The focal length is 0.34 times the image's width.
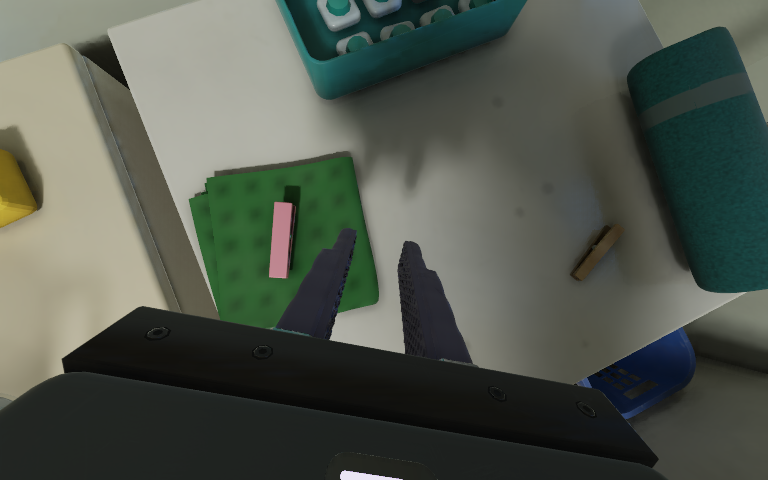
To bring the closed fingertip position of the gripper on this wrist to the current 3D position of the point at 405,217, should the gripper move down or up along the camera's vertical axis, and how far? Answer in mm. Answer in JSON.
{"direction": "up", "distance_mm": 32}

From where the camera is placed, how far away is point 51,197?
0.281 meters

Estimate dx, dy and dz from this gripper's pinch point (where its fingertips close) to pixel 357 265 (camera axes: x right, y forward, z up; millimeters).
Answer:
(-22, 75, -18)

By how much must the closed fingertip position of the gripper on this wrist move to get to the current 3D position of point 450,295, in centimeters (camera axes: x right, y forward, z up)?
(7.5, 9.1, -5.1)

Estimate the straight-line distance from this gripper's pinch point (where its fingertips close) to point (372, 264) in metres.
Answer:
0.081

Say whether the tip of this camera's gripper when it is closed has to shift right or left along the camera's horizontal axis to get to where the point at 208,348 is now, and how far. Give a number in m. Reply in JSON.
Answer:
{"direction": "left", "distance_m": 0.035}

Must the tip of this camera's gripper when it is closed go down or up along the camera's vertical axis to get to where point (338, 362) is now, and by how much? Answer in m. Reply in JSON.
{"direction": "down", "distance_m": 0.023}

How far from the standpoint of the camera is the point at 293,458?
4.7 cm

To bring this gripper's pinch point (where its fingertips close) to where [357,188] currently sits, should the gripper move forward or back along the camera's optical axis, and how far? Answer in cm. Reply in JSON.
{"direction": "forward", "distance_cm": 8.6}

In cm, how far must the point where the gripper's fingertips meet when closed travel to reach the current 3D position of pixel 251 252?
14.4

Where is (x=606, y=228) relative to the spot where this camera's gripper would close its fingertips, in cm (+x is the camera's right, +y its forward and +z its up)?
(25.2, 10.6, 2.0)

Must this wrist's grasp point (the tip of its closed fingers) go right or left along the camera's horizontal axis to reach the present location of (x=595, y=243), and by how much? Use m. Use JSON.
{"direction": "right", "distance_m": 0.238}

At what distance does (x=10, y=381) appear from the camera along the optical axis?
10.34 inches

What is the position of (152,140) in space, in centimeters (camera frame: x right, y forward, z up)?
(-24.1, 29.4, 10.3)

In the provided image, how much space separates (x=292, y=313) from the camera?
0.099 m

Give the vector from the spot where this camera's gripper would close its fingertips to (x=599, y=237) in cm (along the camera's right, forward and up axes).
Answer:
(24.3, 10.5, 1.0)

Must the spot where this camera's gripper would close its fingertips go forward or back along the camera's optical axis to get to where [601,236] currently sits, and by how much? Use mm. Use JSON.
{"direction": "forward", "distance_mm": 105}

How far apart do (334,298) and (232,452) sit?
7.0 cm
